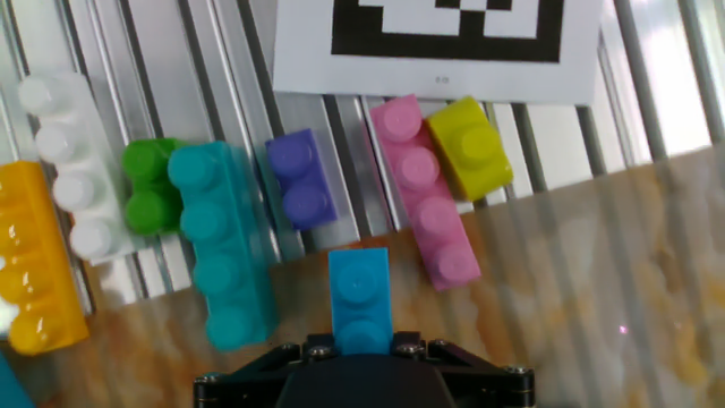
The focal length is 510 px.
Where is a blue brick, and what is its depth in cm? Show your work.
Position in the image: (220, 228)
Edges: (200, 145), (248, 344)
Apparent size = sqrt((248 - 200)^2 + (344 - 145)^2) = 205 px
Physical size: about 11.9 cm
Distance = focal length * physical size / apparent size = 510 * 11.9 / 205 = 29.6 cm
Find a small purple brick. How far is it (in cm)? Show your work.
Position in the image: (292, 156)
Edges: (287, 135), (314, 227)
Apparent size = sqrt((314 - 287)^2 + (227 - 135)^2) = 96 px
Physical size: about 5.9 cm
Distance = focal length * physical size / apparent size = 510 * 5.9 / 96 = 31.3 cm
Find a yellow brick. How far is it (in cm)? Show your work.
Position in the image: (467, 137)
Edges: (449, 105), (494, 189)
Apparent size = sqrt((494 - 449)^2 + (189 - 105)^2) = 95 px
Physical size: about 5.8 cm
Distance = focal length * physical size / apparent size = 510 * 5.8 / 95 = 31.1 cm
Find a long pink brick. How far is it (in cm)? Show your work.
Position in the image: (444, 245)
Edges: (390, 101), (459, 284)
Apparent size = sqrt((459 - 390)^2 + (284 - 101)^2) = 196 px
Physical size: about 11.8 cm
Distance = focal length * physical size / apparent size = 510 * 11.8 / 196 = 30.7 cm
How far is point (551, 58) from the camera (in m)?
0.336
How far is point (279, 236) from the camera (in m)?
0.351
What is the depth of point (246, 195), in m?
0.338
